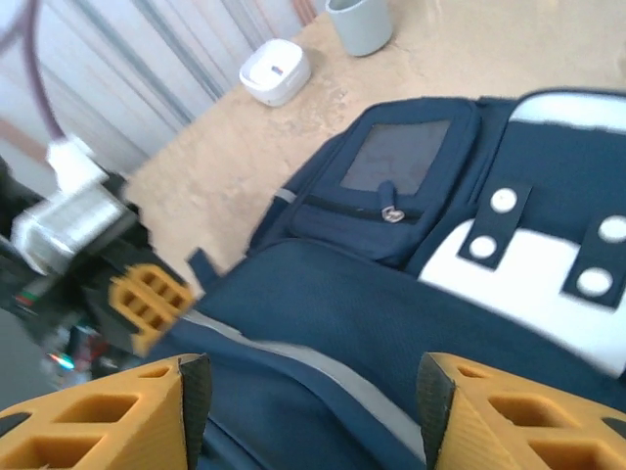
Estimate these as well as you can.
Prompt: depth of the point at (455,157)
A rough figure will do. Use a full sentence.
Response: Seen from the camera, the point at (455,157) lies at a depth of 29 cm.

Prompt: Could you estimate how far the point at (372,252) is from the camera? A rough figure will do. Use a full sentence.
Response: The range from the camera to the point at (372,252) is 28 cm.

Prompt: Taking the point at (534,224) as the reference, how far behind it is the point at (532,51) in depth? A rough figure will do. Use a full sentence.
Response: Subtracting the depth of the point at (534,224) from that of the point at (532,51) gives 18 cm.

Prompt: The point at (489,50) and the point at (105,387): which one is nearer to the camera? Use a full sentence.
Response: Depth-wise, of the point at (489,50) and the point at (105,387), the nearer is the point at (105,387).

